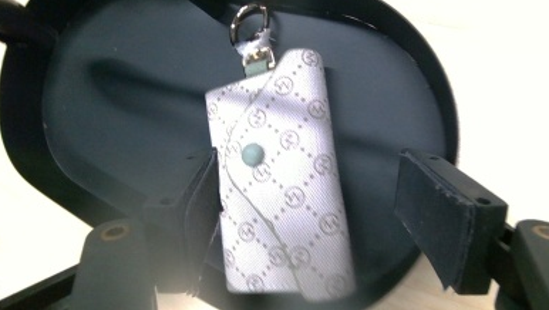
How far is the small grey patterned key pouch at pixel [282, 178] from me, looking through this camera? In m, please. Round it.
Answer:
0.13 meters
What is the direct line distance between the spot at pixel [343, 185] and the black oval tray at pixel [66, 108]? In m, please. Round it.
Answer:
0.22 meters
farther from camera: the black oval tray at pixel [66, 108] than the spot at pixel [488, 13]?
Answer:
yes
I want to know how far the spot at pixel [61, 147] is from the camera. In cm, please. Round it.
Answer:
23 centimeters
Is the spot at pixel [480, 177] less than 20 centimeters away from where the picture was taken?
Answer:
yes
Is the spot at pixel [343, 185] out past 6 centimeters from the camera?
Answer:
yes
